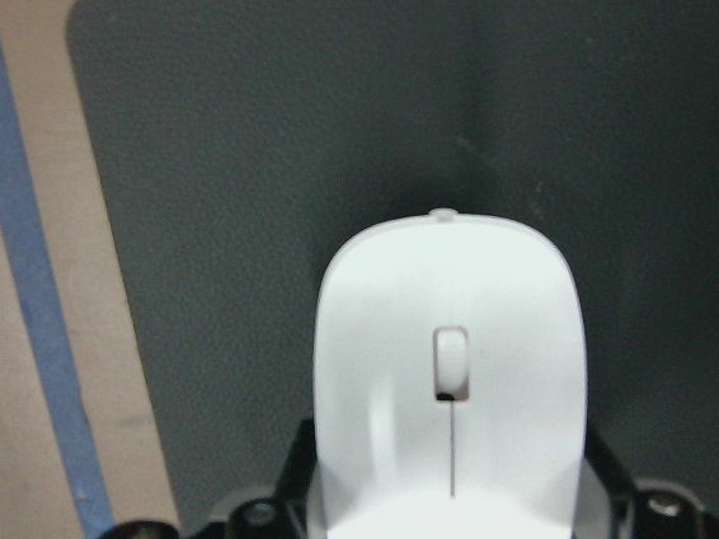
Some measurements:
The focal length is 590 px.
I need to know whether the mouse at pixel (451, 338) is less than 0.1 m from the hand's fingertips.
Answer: yes
